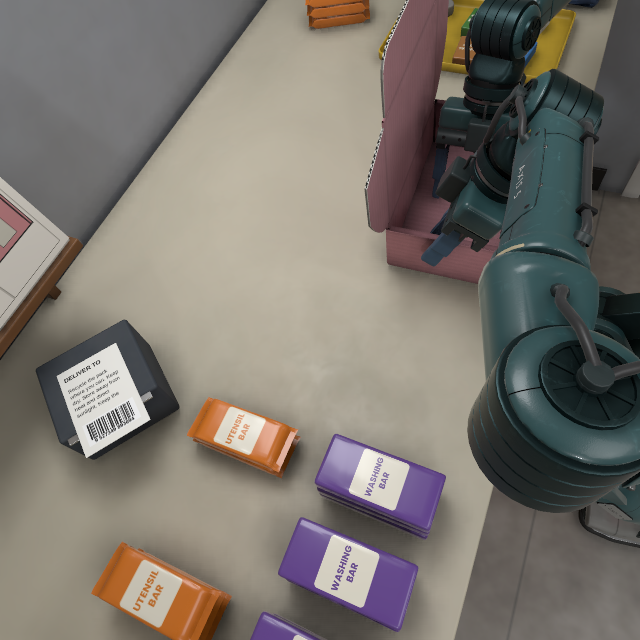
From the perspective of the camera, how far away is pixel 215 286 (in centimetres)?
73.3

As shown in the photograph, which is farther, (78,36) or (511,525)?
(511,525)

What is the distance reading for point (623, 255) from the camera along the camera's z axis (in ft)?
5.12

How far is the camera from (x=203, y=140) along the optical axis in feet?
2.91

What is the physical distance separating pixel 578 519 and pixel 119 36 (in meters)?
1.36

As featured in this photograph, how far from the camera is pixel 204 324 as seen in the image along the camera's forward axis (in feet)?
2.31

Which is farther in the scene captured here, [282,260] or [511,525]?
[511,525]

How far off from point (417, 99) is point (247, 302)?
1.115 ft

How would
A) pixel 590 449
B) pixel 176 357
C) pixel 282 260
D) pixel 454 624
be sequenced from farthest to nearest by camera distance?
pixel 282 260 > pixel 176 357 > pixel 454 624 > pixel 590 449

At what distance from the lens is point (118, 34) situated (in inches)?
30.17

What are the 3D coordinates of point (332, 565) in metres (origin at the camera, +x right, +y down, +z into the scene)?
(0.012, 0.226, 0.477)

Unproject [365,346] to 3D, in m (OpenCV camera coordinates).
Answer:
(0.058, 0.034, 0.656)

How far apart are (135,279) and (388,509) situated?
1.605 feet

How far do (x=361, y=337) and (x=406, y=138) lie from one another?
25.2 cm

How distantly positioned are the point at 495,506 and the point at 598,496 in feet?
3.59

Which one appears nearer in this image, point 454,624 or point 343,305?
point 454,624

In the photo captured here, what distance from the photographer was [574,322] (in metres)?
0.27

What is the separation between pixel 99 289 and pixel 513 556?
107.6 cm

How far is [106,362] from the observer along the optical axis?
605 millimetres

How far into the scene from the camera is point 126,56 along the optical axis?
79.2 centimetres

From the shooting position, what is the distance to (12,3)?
2.006 feet

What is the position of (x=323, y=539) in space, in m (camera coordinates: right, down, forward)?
(0.003, 0.207, 0.489)

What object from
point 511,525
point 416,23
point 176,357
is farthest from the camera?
point 511,525
